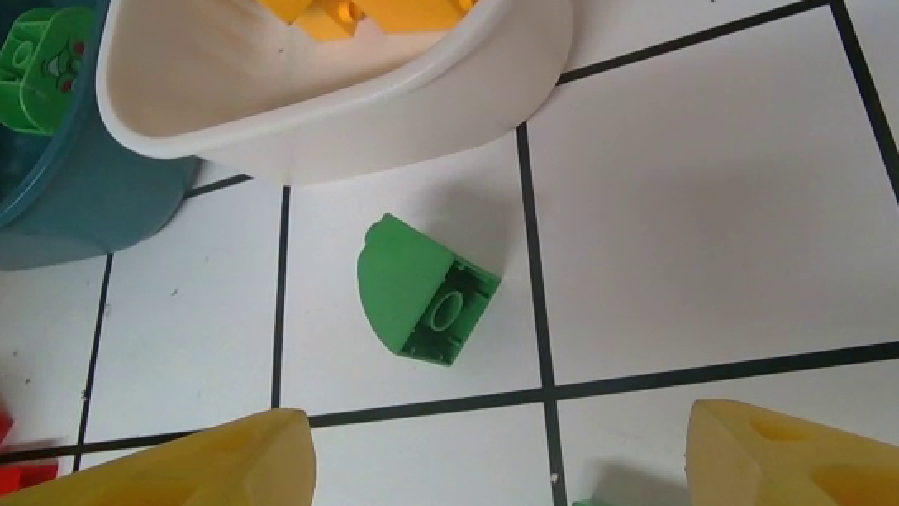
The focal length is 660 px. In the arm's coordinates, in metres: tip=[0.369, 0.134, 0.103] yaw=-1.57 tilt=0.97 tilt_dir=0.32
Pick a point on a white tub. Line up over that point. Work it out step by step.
White tub: pixel (499, 78)
Where the gripper would land: (646, 467)
Gap right in the picture ≈ -0.020 m
Gap up in the picture ≈ 0.102 m
Picture right, in the arm's axes = (cos(yaw), sin(yaw)) = (cos(-1.57), sin(-1.57)) = (0.001, -1.000)
Picture up, in the arm's axes = (-sin(yaw), cos(yaw)) = (1.000, 0.001)
Move = gap right × picture right + gap up × picture up = -0.020 × (0.001, -1.000) + 0.102 × (1.000, 0.001) = (0.102, 0.020) m
Goal = tip + move = (0.369, 0.134) + (0.102, 0.020) = (0.471, 0.154) m
Length of the move = √(0.102² + 0.020²) = 0.104 m
Already lined up (within 0.02 m)? 0.104 ≥ 0.02, so no
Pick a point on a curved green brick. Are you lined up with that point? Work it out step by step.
Curved green brick: pixel (428, 295)
Where the gripper would land: (646, 467)
Gap right in the picture ≈ -0.046 m
Gap up in the picture ≈ 0.044 m
Picture right, in the arm's axes = (cos(yaw), sin(yaw)) = (cos(-1.57), sin(-1.57)) = (0.001, -1.000)
Picture up, in the arm's axes = (-sin(yaw), cos(yaw)) = (1.000, 0.001)
Move = gap right × picture right + gap up × picture up = -0.046 × (0.001, -1.000) + 0.044 × (1.000, 0.001) = (0.044, 0.046) m
Goal = tip + move = (0.369, 0.134) + (0.044, 0.046) = (0.413, 0.180) m
Length of the move = √(0.044² + 0.046²) = 0.064 m
Lined up (within 0.02 m)? 0.064 ≥ 0.02, so no
